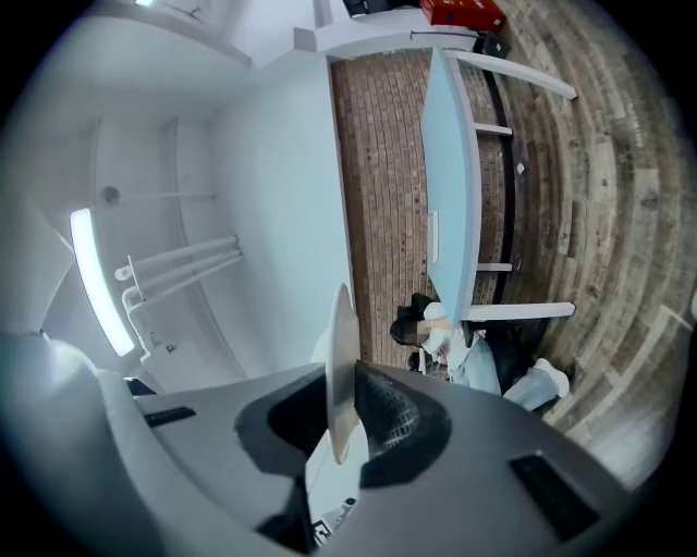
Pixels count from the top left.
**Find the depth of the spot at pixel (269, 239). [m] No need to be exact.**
1.58 meters

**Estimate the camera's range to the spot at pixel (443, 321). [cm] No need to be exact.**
88 centimeters

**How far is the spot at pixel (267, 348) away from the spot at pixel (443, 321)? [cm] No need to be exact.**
249 centimeters

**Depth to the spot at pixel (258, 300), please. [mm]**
1959 millimeters

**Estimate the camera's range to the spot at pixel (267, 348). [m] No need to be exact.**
2.33 meters

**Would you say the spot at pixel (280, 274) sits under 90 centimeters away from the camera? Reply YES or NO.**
NO

